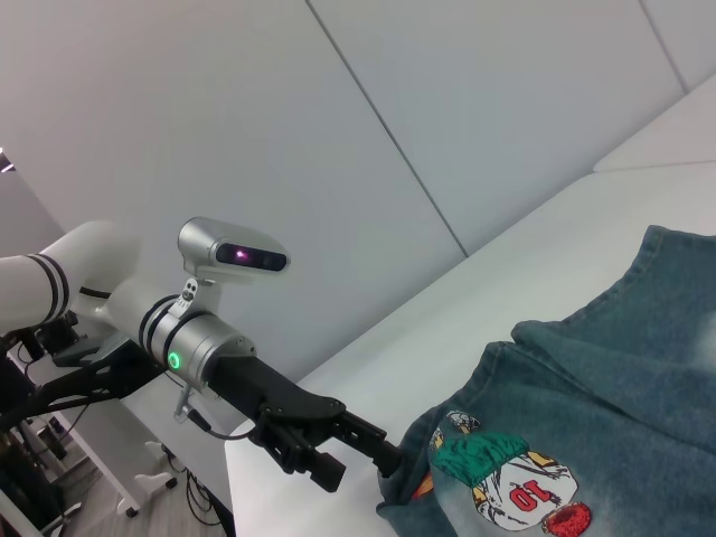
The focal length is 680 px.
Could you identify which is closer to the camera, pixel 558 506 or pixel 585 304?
pixel 558 506

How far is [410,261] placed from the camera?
0.905m

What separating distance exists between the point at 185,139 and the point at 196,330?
33.3 cm

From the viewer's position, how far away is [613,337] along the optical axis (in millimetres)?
500

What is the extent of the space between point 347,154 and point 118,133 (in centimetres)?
27.3

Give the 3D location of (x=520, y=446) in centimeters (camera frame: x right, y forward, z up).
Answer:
(10.2, 44.1, -11.4)

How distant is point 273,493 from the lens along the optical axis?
61.7cm

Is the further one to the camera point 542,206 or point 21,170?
point 542,206

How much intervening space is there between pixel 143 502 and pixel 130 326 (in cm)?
256.1

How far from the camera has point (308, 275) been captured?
86.9 cm

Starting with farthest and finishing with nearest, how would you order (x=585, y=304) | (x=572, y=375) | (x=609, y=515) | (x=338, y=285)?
(x=338, y=285) > (x=585, y=304) > (x=572, y=375) > (x=609, y=515)

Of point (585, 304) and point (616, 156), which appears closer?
point (585, 304)

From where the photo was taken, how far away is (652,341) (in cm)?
46.8

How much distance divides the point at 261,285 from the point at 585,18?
1.830 ft

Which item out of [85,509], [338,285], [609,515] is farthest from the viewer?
[85,509]

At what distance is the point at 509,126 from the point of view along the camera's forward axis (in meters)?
0.911

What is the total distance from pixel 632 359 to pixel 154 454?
2.775m

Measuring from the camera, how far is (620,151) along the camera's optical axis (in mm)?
911

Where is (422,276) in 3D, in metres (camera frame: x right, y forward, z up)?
(0.079, 0.912, -0.008)

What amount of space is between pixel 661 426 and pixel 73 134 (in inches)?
26.80

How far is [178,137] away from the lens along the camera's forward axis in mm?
804

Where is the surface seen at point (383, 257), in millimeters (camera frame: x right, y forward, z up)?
(26, 894, 17)

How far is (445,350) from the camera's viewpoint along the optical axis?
669 mm
